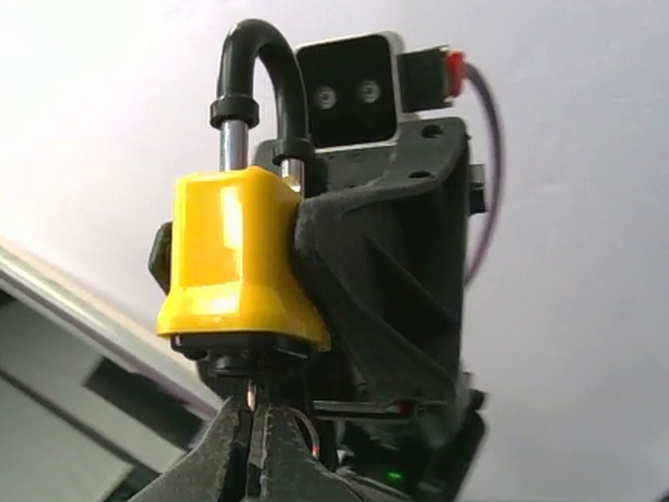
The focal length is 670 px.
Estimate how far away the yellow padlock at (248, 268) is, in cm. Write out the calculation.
True size: about 3.2 cm
Endpoints: (243, 332), (256, 168)
Size in the image = sqrt((256 - 243)^2 + (332 - 168)^2) = 165 px
Distance = focal length * true size / size in the image = 670 * 3.2 / 165 = 13.0 cm
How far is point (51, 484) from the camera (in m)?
2.76
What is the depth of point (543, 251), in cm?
65.2
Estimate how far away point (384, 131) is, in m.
0.27
